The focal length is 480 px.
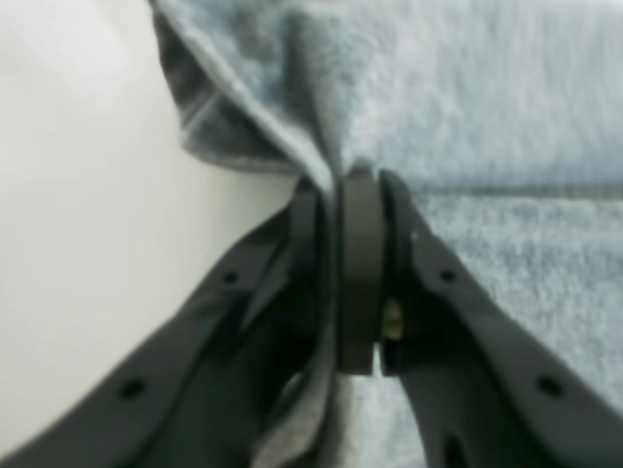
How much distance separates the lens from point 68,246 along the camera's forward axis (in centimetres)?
15.9

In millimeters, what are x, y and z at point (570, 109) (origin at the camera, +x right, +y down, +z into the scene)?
(79, -38, 140)

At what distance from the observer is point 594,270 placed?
13.8cm

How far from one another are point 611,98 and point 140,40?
15.2 centimetres

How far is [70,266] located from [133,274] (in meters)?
0.02

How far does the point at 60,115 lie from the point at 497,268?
14.6 cm

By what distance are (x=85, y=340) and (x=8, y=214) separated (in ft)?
0.16

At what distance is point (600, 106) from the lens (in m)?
0.14

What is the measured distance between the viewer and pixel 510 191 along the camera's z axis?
0.14 meters

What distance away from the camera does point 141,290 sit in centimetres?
15.7

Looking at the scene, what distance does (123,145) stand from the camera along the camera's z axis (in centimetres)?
15.9

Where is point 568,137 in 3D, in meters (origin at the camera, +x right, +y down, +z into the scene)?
(0.078, -0.029, 0.139)

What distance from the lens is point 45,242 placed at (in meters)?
0.16

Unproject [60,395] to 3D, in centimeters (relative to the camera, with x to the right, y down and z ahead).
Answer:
(-8.0, 5.2, 15.9)

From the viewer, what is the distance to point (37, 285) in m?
0.16

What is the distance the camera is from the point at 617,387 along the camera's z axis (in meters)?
0.14
